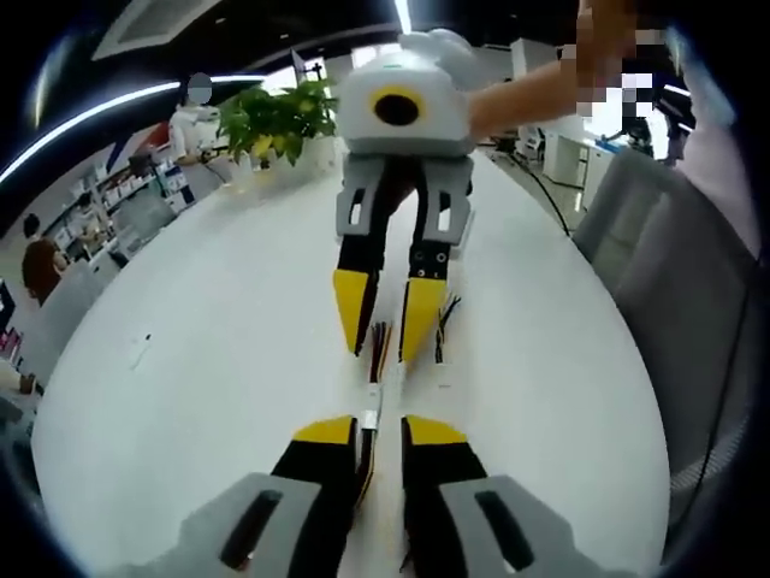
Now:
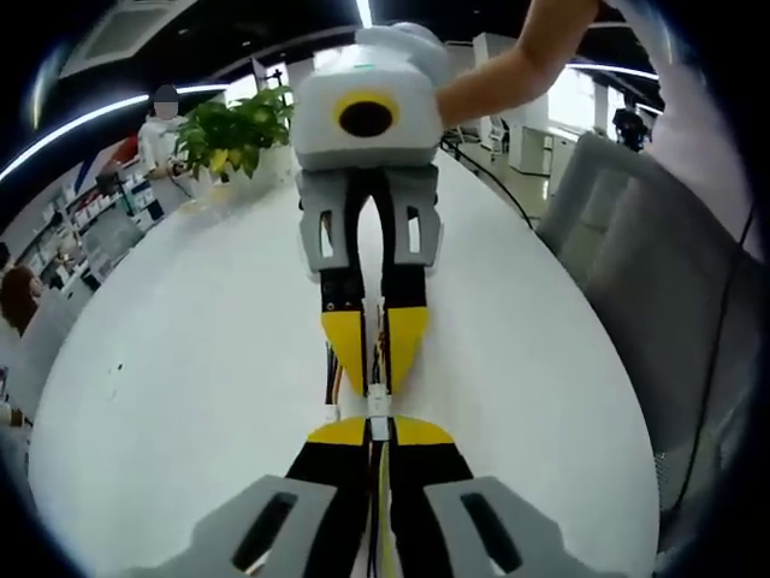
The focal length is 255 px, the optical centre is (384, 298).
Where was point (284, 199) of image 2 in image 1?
[325, 188]
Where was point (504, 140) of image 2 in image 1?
[540, 148]
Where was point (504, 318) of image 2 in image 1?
[538, 317]
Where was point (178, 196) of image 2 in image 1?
[211, 182]
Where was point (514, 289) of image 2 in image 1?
[548, 291]
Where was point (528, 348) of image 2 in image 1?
[559, 347]
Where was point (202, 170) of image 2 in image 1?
[243, 155]
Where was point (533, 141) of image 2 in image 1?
[568, 151]
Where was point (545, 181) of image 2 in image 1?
[579, 193]
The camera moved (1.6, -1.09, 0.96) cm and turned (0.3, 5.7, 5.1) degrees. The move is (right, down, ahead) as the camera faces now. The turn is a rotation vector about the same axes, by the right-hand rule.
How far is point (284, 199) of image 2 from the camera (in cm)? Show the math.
Same point in image 1: (325, 188)
Lens distortion: too large to triangulate
Estimated depth ≈ 52.7 cm
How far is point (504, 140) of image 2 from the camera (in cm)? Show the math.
Same point in image 1: (540, 148)
Lens distortion: too large to triangulate
Estimated depth ≈ 332.3 cm
